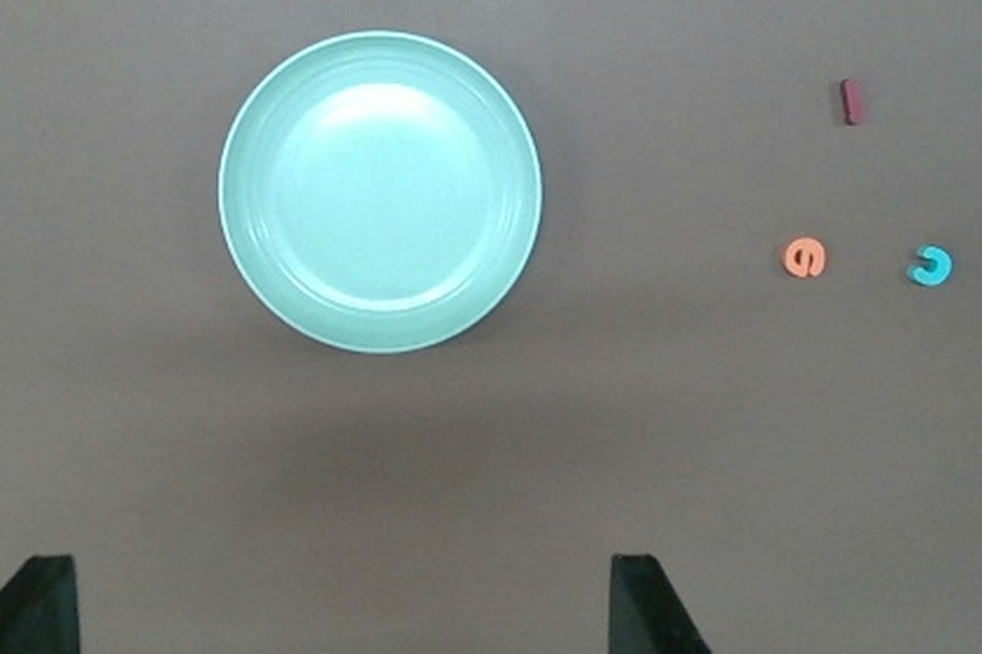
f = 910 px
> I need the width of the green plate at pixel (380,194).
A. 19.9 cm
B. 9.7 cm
A
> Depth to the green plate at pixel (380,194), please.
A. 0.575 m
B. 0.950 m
A
